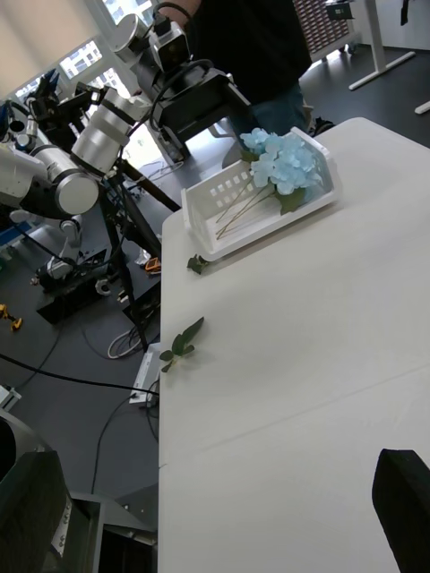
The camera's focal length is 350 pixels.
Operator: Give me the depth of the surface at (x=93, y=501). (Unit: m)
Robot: 0.738
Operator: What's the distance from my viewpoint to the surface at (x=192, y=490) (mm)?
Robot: 504
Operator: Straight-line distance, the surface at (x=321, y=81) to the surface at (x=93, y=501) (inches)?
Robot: 172.8
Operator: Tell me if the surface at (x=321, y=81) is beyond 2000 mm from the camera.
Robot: yes
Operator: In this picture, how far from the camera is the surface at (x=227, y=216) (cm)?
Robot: 102.4
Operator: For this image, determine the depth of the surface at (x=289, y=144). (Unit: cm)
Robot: 81.6
